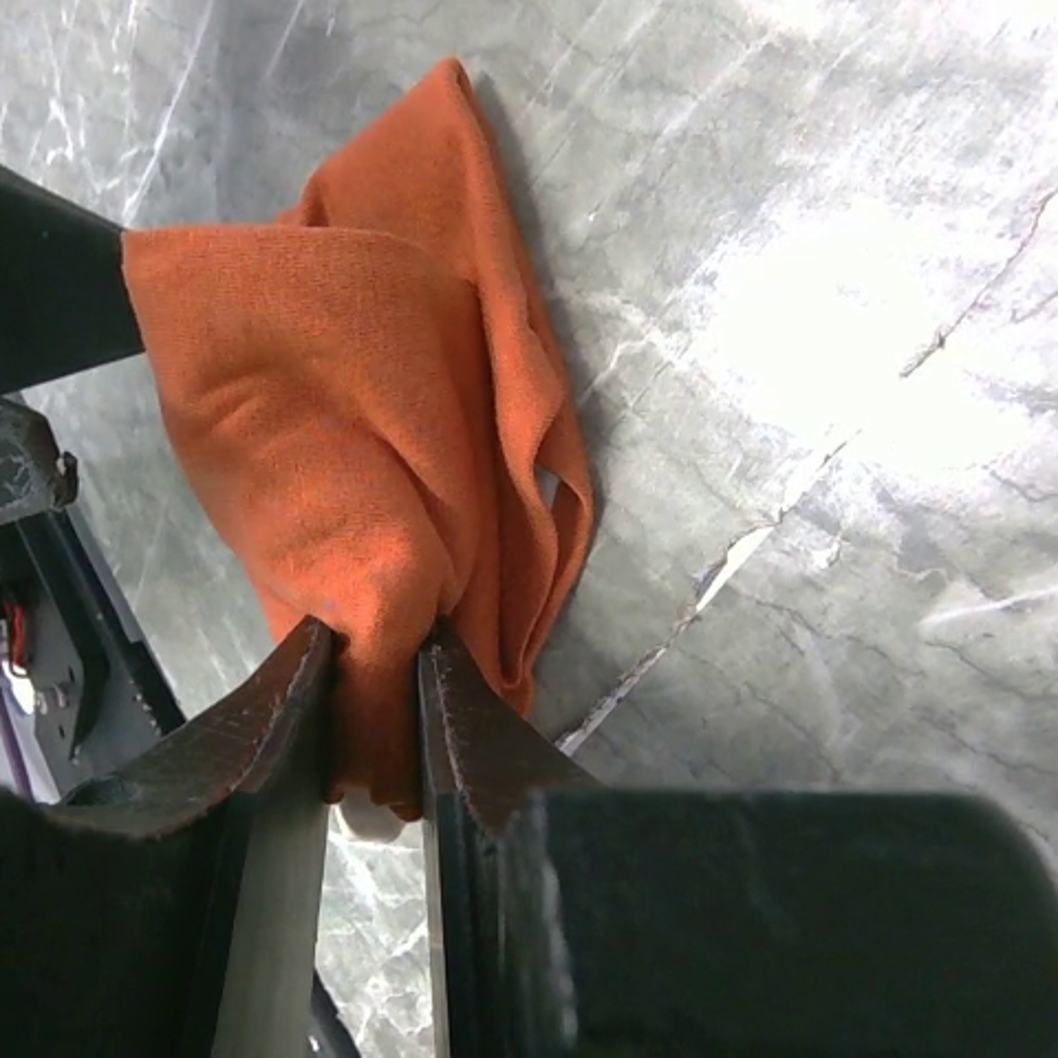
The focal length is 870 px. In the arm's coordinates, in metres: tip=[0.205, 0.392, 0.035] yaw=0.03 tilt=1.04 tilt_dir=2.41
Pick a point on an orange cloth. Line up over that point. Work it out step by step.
Orange cloth: at (355, 353)
Spot straight below the gripper: (473, 606)
Offset right in the picture ≈ 0.009 m (measured in the arm's xy plane; from this camera angle, the point appears left of the landing spot)
Offset up in the picture ≈ 0.047 m
Picture right, in the arm's axes = (cos(yaw), sin(yaw)) = (cos(0.03), sin(0.03)) = (1.000, 0.030)
Picture up, in the arm's axes = (-sin(yaw), cos(yaw)) = (-0.030, 1.000)
Move = offset right × picture right + offset up × picture up = 0.009 × (1.000, 0.030) + 0.047 × (-0.030, 1.000) = (0.008, 0.047) m
New position = tip + move = (0.205, 0.392) + (0.008, 0.047) = (0.213, 0.439) m
Distance to move = √(0.008² + 0.047²) = 0.048 m
Already lined up (within 0.02 m)? 0.048 ≥ 0.02, so no
